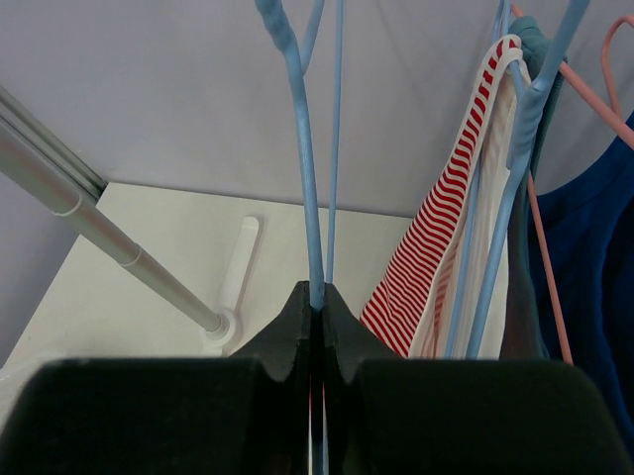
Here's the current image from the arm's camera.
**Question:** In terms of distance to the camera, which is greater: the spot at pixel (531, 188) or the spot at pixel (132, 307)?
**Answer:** The spot at pixel (132, 307).

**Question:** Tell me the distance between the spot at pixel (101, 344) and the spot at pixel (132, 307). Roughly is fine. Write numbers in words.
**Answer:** Seven centimetres.

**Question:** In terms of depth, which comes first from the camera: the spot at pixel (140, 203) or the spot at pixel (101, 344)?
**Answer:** The spot at pixel (101, 344).

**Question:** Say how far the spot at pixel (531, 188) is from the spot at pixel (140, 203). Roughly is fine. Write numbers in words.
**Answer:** Sixty-five centimetres.

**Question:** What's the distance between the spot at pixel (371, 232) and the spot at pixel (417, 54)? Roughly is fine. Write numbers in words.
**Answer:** Twenty-nine centimetres.

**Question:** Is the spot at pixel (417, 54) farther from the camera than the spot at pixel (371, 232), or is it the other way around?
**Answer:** The spot at pixel (371, 232).

